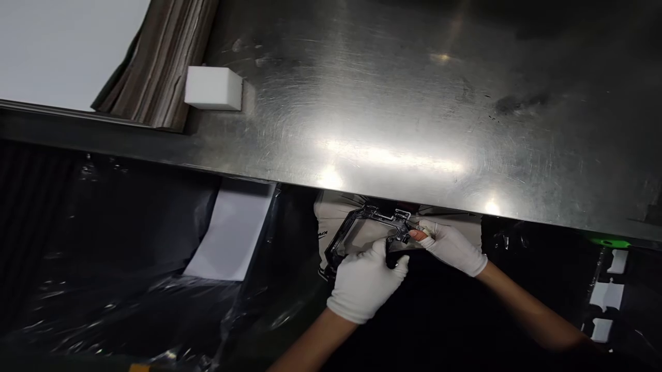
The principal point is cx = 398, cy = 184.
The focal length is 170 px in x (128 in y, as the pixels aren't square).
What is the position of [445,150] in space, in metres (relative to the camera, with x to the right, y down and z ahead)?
(0.068, -0.065, 0.245)

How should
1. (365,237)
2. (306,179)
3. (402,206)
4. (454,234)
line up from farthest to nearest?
(402,206) → (365,237) → (454,234) → (306,179)

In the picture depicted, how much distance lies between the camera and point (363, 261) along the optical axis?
271mm

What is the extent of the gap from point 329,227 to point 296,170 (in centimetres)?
25.0

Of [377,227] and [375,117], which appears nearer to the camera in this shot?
[375,117]

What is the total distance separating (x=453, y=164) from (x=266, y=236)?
1.327ft

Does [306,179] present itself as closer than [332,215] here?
Yes

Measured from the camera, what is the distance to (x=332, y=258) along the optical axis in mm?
324

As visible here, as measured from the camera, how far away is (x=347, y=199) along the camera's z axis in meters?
0.43

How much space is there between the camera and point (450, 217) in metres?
0.42

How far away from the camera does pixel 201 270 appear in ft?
1.95

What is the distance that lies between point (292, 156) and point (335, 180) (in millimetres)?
72

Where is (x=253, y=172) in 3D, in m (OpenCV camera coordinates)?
(-0.197, -0.021, 0.229)

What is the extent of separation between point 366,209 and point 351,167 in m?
0.15

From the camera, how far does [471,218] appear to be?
44.4 centimetres

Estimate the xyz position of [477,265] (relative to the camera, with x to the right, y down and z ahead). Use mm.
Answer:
(126, 170, 269)

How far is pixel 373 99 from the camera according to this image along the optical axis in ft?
0.79

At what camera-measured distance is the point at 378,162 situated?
0.24m

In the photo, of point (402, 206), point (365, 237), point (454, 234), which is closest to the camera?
point (454, 234)

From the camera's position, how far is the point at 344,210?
1.373ft

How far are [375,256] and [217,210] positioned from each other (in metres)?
0.68

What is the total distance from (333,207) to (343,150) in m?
0.26

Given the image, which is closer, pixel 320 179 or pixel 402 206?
pixel 320 179
